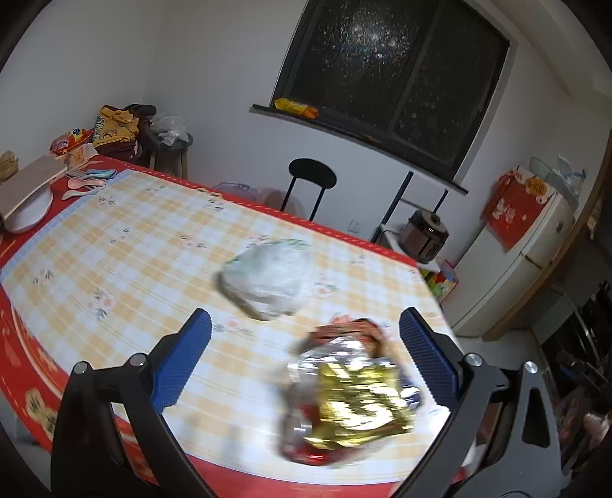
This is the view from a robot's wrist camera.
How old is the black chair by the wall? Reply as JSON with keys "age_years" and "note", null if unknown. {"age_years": null, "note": "can't tell the chair's age from a photo"}
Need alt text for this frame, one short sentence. A gripper with blue pads hovers over a table with a checked cloth, shiny crumpled packaging and a plastic bag, in a room with a dark window.
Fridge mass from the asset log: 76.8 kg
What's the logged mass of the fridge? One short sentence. The fridge's logged mass is 76.8 kg.
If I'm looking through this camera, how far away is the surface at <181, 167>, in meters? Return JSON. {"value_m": 1.25}
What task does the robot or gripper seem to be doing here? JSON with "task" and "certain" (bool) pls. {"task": "probably picking up or clearing packaging from the table", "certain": false}
